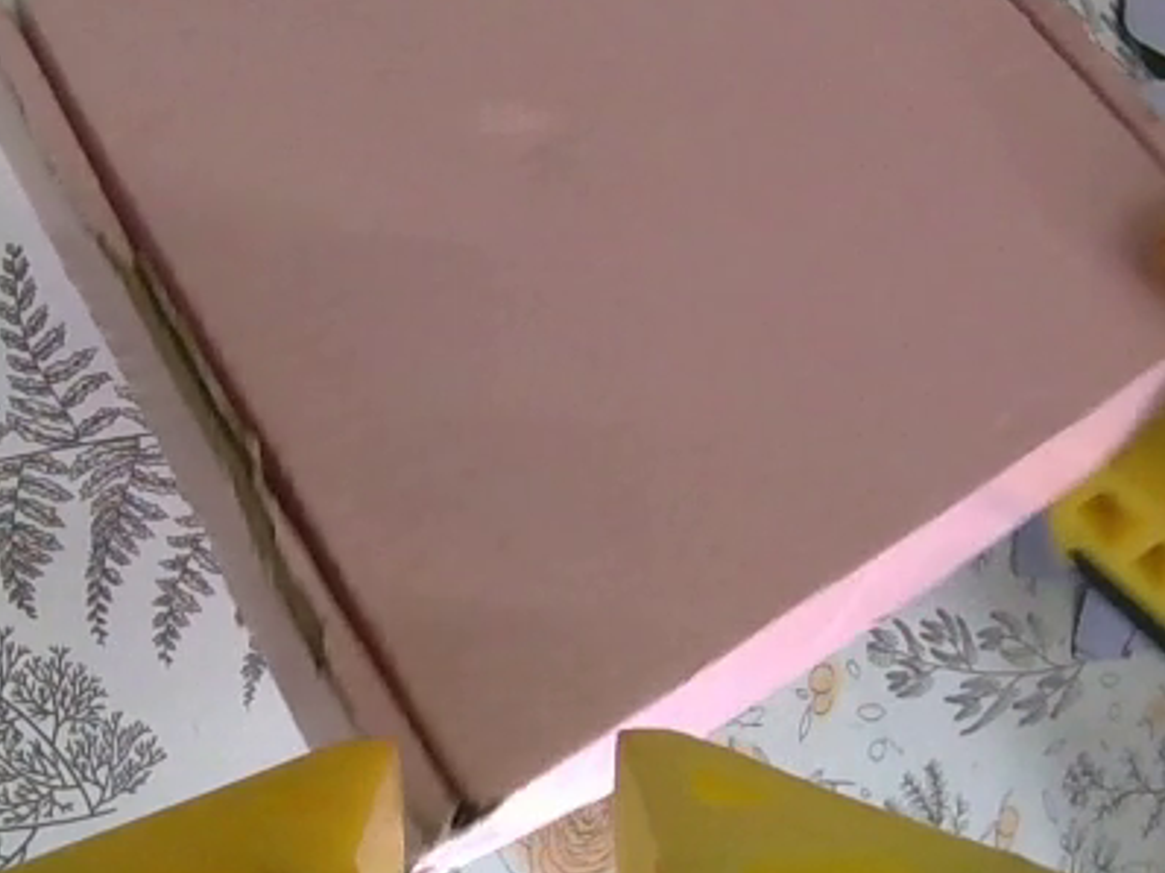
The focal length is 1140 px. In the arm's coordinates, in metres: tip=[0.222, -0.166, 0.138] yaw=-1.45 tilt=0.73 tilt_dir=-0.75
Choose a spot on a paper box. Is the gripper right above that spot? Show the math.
Paper box: at (607, 276)
Where the gripper would land: (324, 691)
Gap right in the image ≈ 0.048 m
Gap up in the image ≈ 0.047 m
Image right, in the arm's axes = (cos(yaw), sin(yaw)) = (cos(-1.45), sin(-1.45)) = (0.121, -0.993)
Image up, in the arm's axes = (-sin(yaw), cos(yaw)) = (0.993, 0.121)
Move = gap right × image right + gap up × image up = 0.048 × (0.121, -0.993) + 0.047 × (0.993, 0.121) = (0.052, -0.042) m
Target = tip + move = (0.222, -0.166) + (0.052, -0.042) = (0.274, -0.208) m
Distance to move = √(0.052² + (-0.042)²) = 0.067 m
Lined up (within 0.02 m)? 0.067 ≥ 0.02, so no
